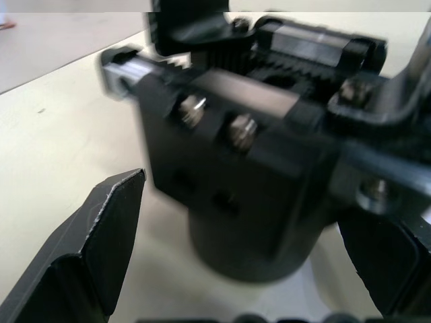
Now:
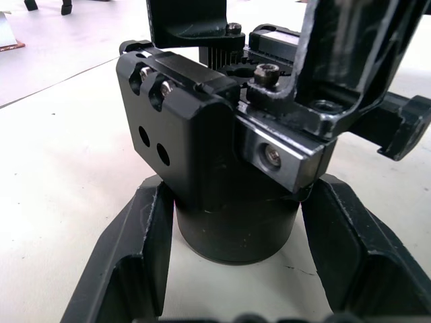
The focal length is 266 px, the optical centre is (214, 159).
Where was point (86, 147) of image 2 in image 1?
[76, 152]
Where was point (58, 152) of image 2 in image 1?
[45, 157]
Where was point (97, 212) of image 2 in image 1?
hidden
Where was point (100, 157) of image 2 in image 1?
[90, 165]
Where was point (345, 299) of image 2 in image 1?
on the gripper
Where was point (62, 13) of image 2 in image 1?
out of view
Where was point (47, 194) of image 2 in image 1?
[30, 210]
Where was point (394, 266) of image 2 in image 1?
on the gripper
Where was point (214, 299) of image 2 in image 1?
out of view
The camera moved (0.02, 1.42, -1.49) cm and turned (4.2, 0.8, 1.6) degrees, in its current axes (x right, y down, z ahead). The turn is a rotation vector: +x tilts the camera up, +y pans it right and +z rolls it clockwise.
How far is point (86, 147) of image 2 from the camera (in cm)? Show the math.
Same point in image 1: (76, 152)
Lens distortion: small
With the camera's turn undone = (76, 152) rotated by (-4.2, -0.8, -1.6) degrees = (71, 175)
Shift in y = 175 − 147 = 28 px
Pixels from centre = 175 − 159 = 16 px
Depth = (focal length × move down − pixels from centre × move ahead) ÷ shift = (266 × 1.42 − 16 × (-1.49)) ÷ 28 = (377.72 − (-23.84)) ÷ 28 = 401.56 ÷ 28 = 14.3 cm
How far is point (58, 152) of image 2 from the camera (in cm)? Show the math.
Same point in image 1: (45, 157)
Lens distortion: small
With the camera's turn undone = (45, 157) rotated by (-4.2, -0.8, -1.6) degrees = (40, 181)
Shift in y = 181 − 152 = 29 px
Pixels from centre = 181 − 159 = 22 px
Depth = (focal length × move down − pixels from centre × move ahead) ÷ shift = (266 × 1.42 − 22 × (-1.49)) ÷ 29 = (377.72 − (-32.78)) ÷ 29 = 410.5 ÷ 29 = 14.2 cm
